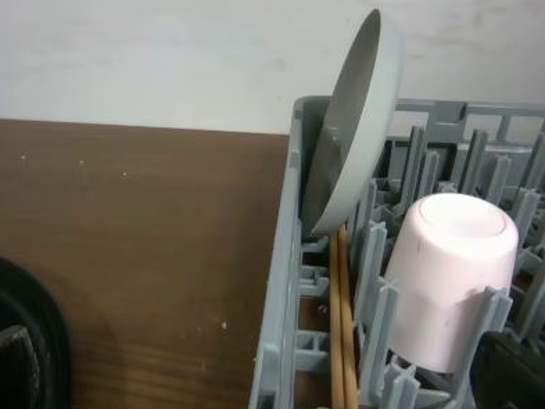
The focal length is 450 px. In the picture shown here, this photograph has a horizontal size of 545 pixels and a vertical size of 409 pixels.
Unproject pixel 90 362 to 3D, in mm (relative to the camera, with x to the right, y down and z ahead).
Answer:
(-122, 106, 299)

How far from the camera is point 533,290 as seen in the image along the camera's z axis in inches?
11.27

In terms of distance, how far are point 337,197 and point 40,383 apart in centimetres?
21.6

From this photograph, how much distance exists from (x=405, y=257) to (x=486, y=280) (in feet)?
0.133

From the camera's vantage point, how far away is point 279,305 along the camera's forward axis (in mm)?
203

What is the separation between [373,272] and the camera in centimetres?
28.4

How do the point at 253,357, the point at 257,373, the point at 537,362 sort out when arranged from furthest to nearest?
the point at 253,357 > the point at 257,373 > the point at 537,362

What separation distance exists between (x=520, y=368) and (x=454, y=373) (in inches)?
7.73

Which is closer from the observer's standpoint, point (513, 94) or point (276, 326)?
point (276, 326)

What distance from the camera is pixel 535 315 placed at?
0.947ft

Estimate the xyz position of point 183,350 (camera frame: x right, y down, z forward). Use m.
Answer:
(-0.061, 0.100, 0.310)

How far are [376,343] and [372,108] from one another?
13.7 centimetres

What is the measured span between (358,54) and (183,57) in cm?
31.5

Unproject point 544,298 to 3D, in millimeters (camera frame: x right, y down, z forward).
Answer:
(164, 57, 283)

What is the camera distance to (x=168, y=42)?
1.893 ft

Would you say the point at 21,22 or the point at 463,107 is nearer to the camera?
the point at 463,107

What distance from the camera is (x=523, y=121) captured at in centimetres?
51.3

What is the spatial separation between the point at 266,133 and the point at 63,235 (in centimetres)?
31.0

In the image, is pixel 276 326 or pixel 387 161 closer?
pixel 276 326

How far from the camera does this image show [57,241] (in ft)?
1.343

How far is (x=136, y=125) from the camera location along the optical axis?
2.113 ft

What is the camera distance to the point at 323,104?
43.9 centimetres

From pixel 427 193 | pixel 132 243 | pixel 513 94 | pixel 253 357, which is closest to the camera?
pixel 253 357
